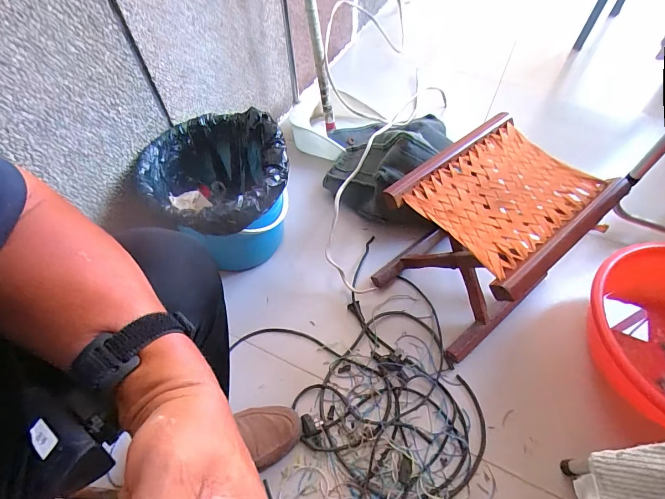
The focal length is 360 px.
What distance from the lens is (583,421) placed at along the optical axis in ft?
2.043

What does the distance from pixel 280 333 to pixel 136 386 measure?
545 millimetres

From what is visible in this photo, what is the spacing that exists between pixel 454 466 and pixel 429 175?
19.44 inches

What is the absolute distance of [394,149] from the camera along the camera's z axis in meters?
0.744

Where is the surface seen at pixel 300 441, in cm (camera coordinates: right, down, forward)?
(-5.7, 34.3, 63.9)

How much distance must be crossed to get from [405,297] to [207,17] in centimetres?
78.5

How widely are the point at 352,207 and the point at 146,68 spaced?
1.707 feet

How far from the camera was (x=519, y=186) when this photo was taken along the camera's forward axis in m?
0.578

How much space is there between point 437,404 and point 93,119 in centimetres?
80.0

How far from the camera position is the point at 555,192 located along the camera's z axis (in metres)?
0.559

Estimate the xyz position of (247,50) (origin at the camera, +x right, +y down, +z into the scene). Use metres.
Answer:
(-0.227, -0.531, 0.956)

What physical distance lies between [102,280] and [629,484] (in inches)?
21.61

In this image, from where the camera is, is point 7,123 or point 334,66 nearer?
point 7,123

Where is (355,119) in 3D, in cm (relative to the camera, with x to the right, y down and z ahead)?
(6.9, -39.2, 107.9)

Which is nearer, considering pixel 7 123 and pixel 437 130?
pixel 7 123

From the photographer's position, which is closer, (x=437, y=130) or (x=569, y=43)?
(x=437, y=130)

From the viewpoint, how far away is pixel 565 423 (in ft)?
2.064

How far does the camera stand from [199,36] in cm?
81.1

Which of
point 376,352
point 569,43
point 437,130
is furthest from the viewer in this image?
point 569,43

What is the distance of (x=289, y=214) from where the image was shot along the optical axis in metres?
0.924

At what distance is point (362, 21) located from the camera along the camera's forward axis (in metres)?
1.270

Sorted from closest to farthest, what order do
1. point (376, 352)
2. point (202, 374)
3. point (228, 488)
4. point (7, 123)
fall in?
point (228, 488), point (202, 374), point (7, 123), point (376, 352)

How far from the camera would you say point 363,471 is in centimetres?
61.0
